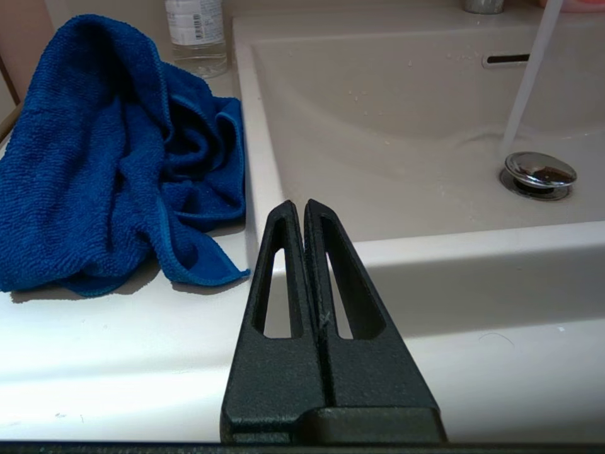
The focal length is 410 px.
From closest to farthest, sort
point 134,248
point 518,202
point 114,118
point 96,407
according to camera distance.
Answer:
1. point 96,407
2. point 134,248
3. point 114,118
4. point 518,202

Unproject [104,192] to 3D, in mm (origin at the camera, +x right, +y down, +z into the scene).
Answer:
(-112, -20, 223)

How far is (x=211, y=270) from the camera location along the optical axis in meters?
0.228

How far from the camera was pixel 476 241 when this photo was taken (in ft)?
0.610

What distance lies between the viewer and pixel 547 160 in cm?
45.5

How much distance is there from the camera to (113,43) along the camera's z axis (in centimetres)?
25.0

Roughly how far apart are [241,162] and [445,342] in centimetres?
17.0

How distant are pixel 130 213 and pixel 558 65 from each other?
486mm

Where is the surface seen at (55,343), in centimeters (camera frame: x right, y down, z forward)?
(-12.4, 5.9, 19.3)

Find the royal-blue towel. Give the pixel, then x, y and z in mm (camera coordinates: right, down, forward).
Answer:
(111, 158), at (-117, -42, 241)

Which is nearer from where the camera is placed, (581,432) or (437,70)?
(581,432)

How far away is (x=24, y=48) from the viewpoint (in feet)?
1.658

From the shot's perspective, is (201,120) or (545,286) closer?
(545,286)

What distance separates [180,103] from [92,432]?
8.37 inches

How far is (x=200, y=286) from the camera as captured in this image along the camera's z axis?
0.226 meters

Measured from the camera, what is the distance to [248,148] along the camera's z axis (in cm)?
25.1

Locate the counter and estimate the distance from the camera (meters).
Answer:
[48, 353], 0.188 meters

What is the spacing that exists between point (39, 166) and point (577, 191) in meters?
0.465

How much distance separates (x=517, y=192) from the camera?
1.405ft
